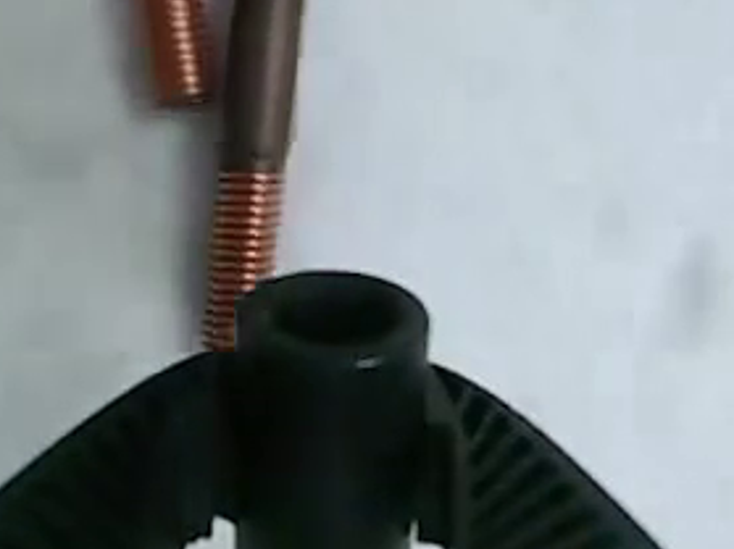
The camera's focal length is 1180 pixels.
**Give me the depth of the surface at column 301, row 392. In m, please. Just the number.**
0.12

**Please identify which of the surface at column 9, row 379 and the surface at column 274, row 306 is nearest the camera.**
surface at column 274, row 306

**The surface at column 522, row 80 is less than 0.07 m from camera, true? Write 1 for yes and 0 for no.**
0

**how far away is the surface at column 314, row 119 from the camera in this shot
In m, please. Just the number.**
0.17

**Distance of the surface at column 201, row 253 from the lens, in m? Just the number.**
0.17

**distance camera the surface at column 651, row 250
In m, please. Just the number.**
0.17

